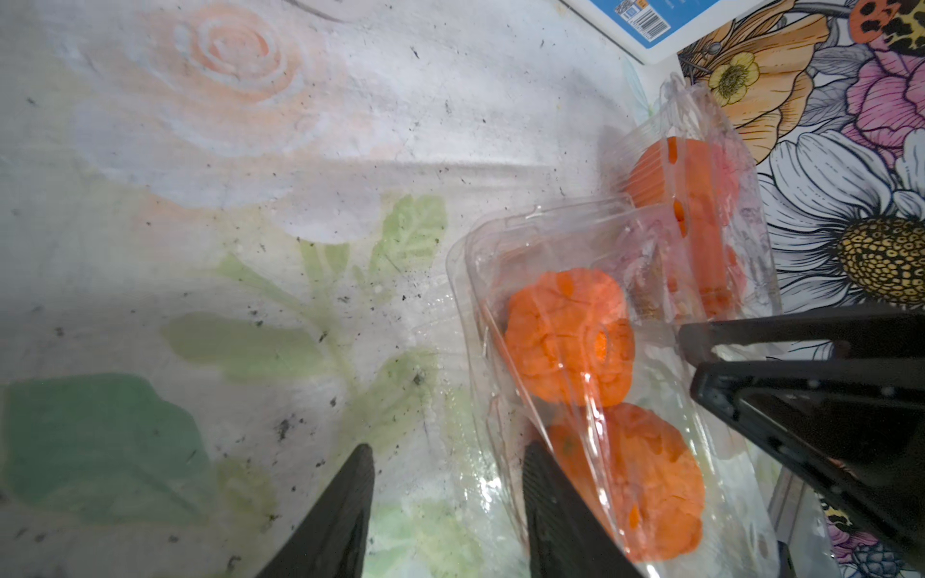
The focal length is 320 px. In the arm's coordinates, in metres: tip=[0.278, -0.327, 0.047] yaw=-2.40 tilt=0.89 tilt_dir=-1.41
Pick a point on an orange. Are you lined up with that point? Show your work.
Orange: at (570, 344)
Spot straight below the gripper: (396, 438)
Error right in the picture ~ 0.056 m
Error up in the picture ~ 0.033 m
Picture right, in the arm's axes = (cos(yaw), sin(yaw)) = (cos(-2.40), sin(-2.40)) = (-0.737, -0.675)
Picture up, in the arm's axes = (-sin(yaw), cos(yaw)) = (0.675, -0.737)
Move = error right * picture right + error up * picture up = 0.056 * (-0.737, -0.675) + 0.033 * (0.675, -0.737) = (-0.019, -0.062) m
Goal = tip + move = (0.278, -0.327) + (-0.019, -0.062) = (0.259, -0.389) m
Length of the move = sqrt((-0.019)**2 + (-0.062)**2) = 0.065 m
Lined up (within 0.02 m)? 0.065 >= 0.02, so no
